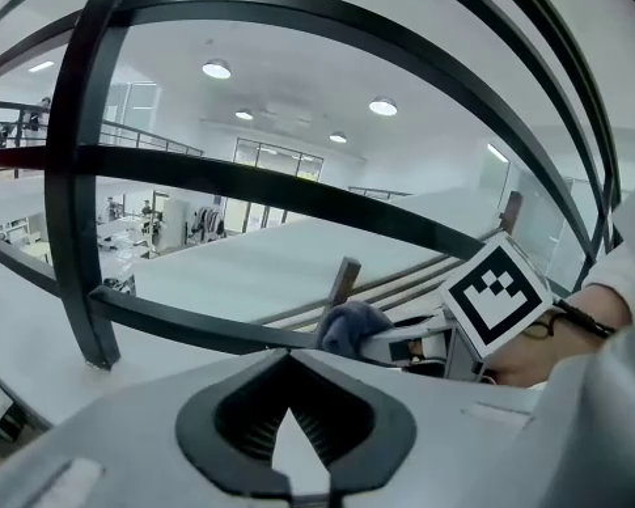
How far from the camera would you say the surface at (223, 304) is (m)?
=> 1.90
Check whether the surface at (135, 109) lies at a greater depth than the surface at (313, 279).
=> yes
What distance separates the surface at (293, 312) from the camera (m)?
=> 1.98
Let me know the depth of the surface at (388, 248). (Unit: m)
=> 1.91
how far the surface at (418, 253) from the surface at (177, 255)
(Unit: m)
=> 2.42
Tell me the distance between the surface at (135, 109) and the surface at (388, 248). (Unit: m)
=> 6.31
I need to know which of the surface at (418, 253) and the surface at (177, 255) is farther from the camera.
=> surface at (418, 253)
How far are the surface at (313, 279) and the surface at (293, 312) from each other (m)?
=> 0.41
